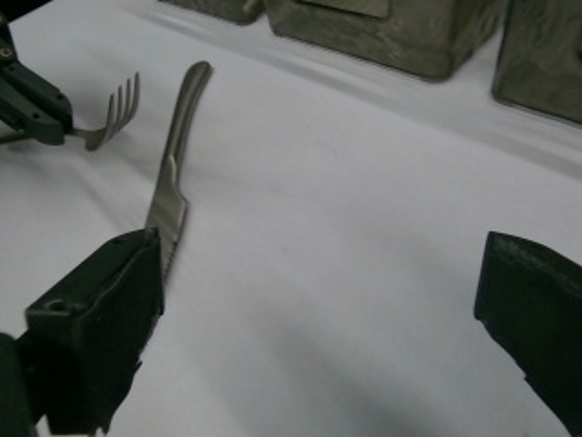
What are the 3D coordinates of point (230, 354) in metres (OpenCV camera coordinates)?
(-0.024, 0.054, 0.156)

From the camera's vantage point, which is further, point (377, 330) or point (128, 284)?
point (377, 330)

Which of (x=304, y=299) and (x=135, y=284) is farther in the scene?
(x=304, y=299)

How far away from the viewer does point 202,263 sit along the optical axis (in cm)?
18.7

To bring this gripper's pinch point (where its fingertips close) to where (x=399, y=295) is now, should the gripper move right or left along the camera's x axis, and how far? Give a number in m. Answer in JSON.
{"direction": "right", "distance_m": 0.036}

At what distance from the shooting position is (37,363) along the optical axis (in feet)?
0.196

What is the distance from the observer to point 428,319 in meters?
0.147

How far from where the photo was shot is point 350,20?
0.242 metres

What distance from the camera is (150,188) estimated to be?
22.8 cm

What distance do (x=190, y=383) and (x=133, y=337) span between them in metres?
0.087

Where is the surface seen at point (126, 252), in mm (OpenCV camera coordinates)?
(-33, 7, 79)

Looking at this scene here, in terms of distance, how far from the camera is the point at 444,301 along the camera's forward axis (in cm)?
15.0

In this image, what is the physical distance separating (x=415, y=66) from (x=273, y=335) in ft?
0.571

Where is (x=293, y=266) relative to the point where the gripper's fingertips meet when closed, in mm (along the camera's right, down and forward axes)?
(-4, 15, 61)

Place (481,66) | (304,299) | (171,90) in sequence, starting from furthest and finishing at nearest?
(171,90) → (481,66) → (304,299)

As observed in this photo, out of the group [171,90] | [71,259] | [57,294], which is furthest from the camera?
[171,90]

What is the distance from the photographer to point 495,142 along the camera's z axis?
196mm

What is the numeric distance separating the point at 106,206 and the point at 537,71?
0.775 feet

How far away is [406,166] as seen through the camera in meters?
0.196

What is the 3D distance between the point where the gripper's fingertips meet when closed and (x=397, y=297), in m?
0.060

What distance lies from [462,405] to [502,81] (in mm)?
160

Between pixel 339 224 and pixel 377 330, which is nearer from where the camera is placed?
pixel 377 330

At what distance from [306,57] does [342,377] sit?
213mm

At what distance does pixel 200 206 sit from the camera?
210 mm

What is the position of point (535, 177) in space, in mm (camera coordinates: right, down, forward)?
(110, -18, 180)

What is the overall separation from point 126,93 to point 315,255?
0.218m

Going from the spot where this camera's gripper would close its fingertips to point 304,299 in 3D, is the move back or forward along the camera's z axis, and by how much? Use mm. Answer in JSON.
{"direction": "forward", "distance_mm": 50}
